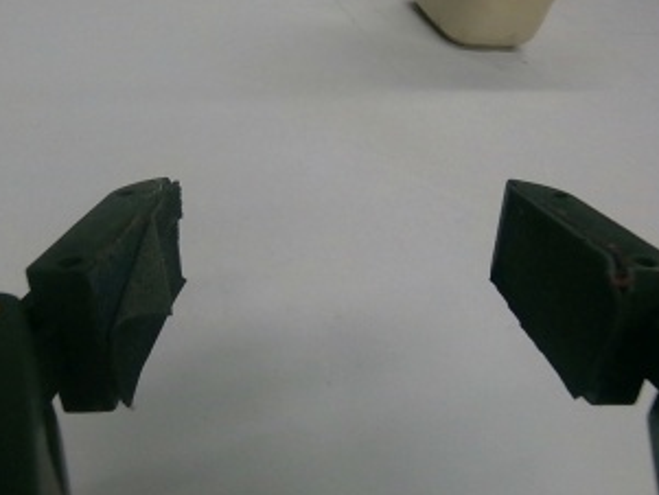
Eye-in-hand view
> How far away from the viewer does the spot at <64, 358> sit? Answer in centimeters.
~7.5 cm.
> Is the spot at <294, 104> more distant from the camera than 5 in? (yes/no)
Yes.
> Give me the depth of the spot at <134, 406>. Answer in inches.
~5.1 in.
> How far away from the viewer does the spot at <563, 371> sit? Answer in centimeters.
~8.9 cm.
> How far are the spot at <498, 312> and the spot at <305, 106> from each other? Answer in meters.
~0.137 m.
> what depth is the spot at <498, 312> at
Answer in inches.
~7.4 in.
